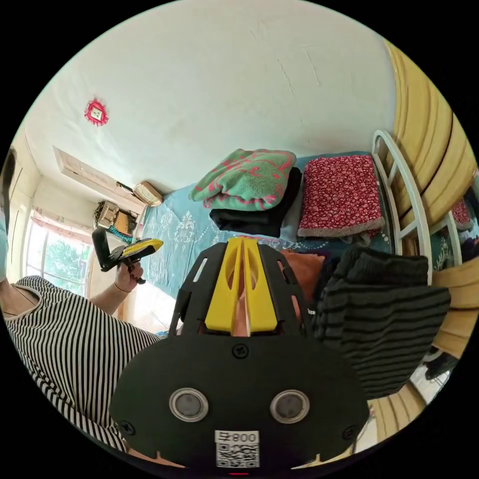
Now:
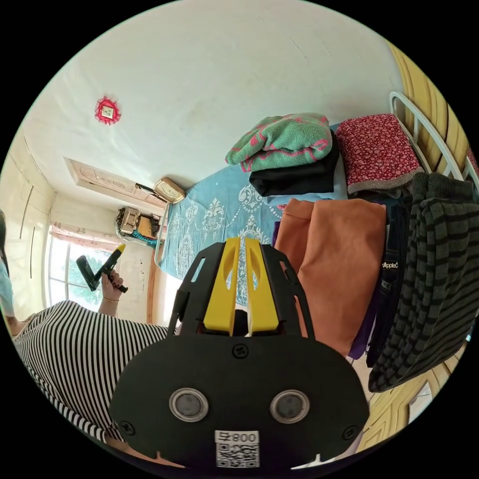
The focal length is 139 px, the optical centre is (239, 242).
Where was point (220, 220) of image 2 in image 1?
[190, 234]
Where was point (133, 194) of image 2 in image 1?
[114, 190]
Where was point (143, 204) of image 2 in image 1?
[123, 201]
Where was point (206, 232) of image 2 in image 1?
[177, 243]
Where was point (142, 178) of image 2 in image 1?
[123, 178]
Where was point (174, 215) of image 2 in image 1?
[150, 218]
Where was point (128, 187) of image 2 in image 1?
[110, 183]
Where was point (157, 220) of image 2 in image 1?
[134, 217]
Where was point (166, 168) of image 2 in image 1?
[146, 174]
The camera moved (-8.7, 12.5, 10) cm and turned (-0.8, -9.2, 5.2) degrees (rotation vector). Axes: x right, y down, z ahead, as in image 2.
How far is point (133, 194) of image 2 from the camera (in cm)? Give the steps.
In image 1: (114, 190)
Lens distortion: too large to triangulate
Estimated depth ≈ 239.3 cm
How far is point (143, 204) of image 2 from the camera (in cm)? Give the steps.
In image 1: (123, 201)
Lens distortion: too large to triangulate
Estimated depth ≈ 277.9 cm
